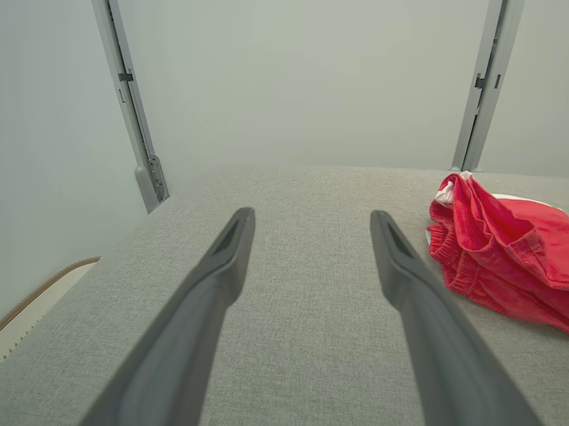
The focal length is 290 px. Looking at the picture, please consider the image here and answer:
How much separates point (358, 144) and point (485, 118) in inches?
13.80

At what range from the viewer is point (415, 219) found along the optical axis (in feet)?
1.161

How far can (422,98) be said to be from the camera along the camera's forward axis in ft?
2.485

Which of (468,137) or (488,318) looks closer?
(488,318)

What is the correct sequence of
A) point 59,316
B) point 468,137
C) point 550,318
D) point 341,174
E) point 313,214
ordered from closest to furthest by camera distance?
point 550,318 → point 59,316 → point 313,214 → point 341,174 → point 468,137

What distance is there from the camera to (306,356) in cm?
22.9

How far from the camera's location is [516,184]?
1.424 ft

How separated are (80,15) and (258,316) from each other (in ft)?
2.595

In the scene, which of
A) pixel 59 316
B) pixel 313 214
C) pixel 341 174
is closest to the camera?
pixel 59 316

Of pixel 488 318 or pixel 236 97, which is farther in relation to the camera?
pixel 236 97

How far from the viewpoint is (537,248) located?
0.198 m

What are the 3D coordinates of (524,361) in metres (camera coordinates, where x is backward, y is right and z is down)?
(-0.206, 0.182, 0.113)

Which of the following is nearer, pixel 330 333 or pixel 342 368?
pixel 342 368

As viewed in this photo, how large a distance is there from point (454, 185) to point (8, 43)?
29.46 inches

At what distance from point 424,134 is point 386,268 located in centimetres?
84.3

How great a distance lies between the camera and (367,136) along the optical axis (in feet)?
2.762

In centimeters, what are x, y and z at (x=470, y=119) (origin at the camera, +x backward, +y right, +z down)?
(-75.9, 51.8, -26.2)

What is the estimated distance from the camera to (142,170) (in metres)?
0.896

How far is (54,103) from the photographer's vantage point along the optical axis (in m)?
0.607

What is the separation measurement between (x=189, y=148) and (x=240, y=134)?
188mm

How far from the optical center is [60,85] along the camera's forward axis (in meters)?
0.614

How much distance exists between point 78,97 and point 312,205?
0.623 metres

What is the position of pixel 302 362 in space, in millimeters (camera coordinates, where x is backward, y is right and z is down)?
(-226, 14, 115)
